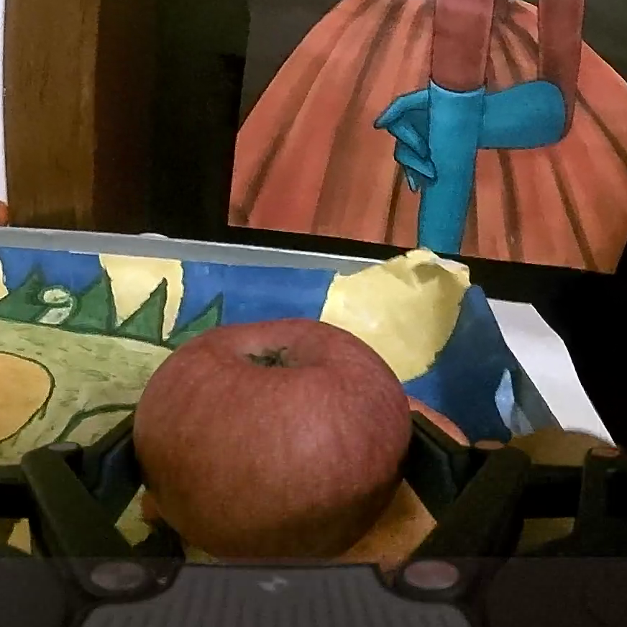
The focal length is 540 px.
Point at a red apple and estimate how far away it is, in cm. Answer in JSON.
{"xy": [272, 433], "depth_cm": 10.7}
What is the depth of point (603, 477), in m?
0.082
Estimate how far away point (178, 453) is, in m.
0.112
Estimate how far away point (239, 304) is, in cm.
33.6
